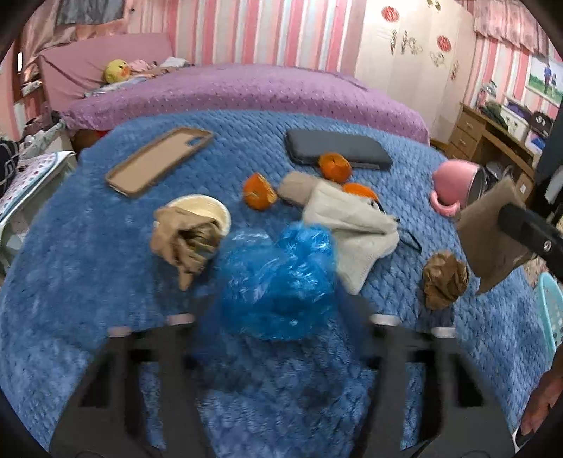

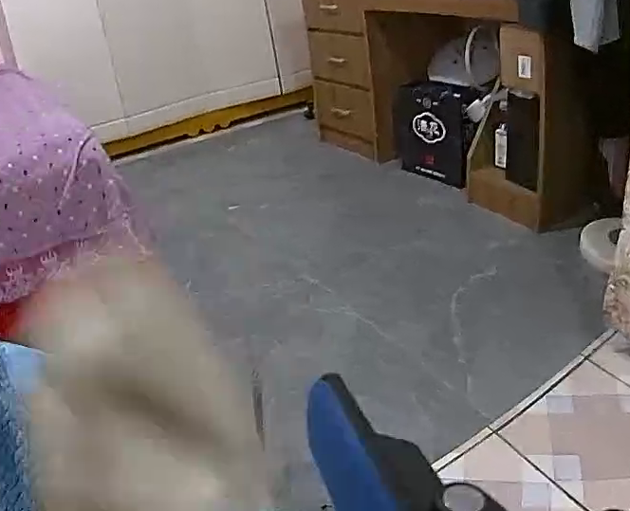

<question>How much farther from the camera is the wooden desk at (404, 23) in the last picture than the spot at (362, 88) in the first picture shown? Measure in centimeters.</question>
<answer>76.1 cm</answer>
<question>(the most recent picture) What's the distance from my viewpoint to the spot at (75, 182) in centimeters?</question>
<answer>around 102.5 cm</answer>
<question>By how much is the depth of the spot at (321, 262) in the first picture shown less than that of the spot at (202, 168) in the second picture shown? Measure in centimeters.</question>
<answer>212.8 cm</answer>
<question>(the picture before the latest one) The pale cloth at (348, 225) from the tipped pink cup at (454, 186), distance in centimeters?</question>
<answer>around 19.5 cm</answer>
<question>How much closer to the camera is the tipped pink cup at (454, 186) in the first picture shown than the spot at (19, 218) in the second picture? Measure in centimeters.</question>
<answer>77.2 cm</answer>
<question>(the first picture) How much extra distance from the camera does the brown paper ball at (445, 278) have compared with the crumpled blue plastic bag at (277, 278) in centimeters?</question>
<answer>around 2.1 cm</answer>
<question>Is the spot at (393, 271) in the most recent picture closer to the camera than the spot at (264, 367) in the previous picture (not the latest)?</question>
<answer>no</answer>
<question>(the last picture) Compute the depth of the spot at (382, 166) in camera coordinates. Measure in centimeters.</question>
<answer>around 207.7 cm</answer>
